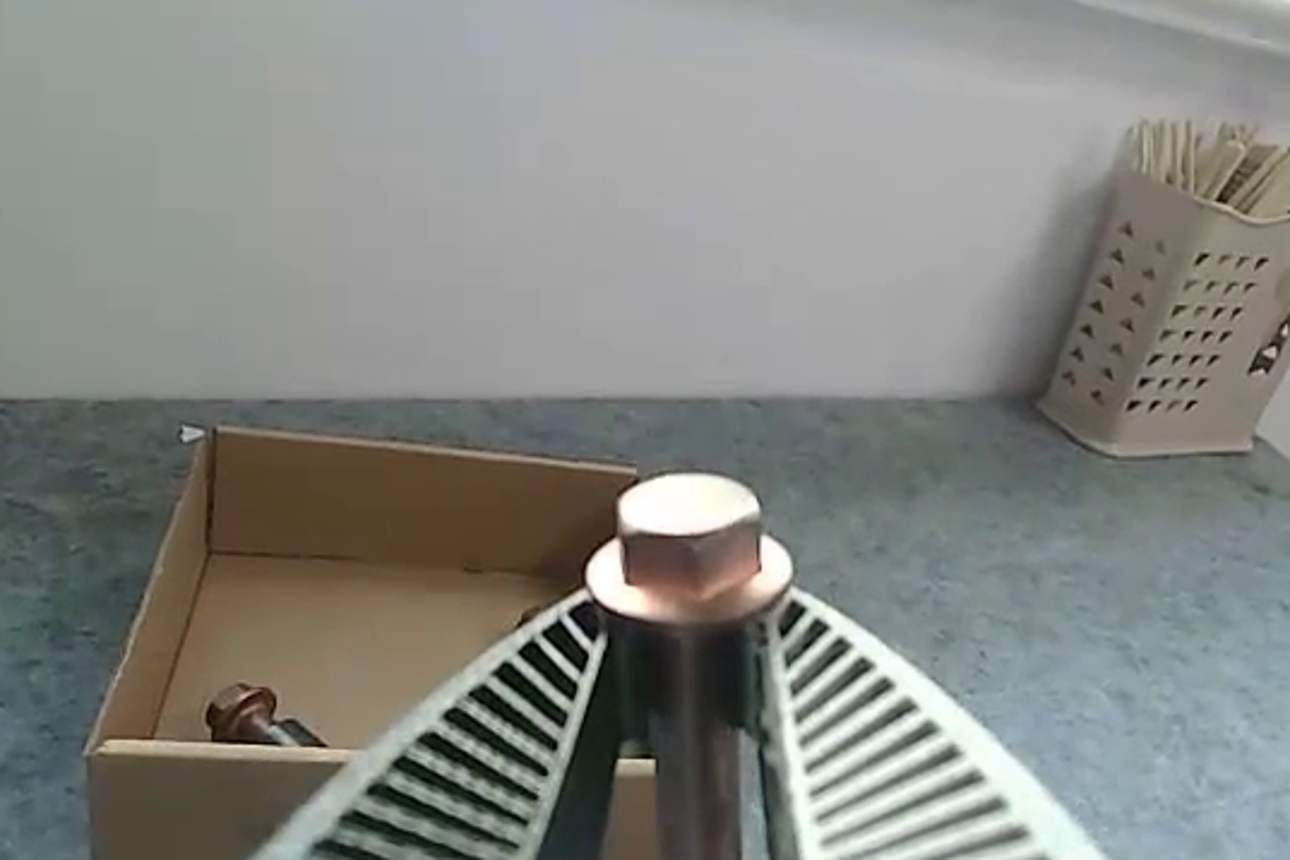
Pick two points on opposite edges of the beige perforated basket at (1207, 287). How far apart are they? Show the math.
Actual size ≈ 15.3 cm
Edges: (1152, 452), (1237, 212)
Size in pixels = √((1237 − 1152)² + (452 − 212)²) = 255 px
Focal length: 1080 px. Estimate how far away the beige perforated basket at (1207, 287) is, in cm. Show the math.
Distance = focal length × actual size / size in pixels = 1080 × 15.3 / 255 = 64.8 cm
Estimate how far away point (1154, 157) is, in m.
0.623
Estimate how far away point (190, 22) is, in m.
0.401
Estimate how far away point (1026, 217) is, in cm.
62.3
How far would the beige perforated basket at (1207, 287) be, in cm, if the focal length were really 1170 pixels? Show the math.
Distance = focal length × actual size / size in pixels = 1170 × 15.3 / 255 = 70.2 cm
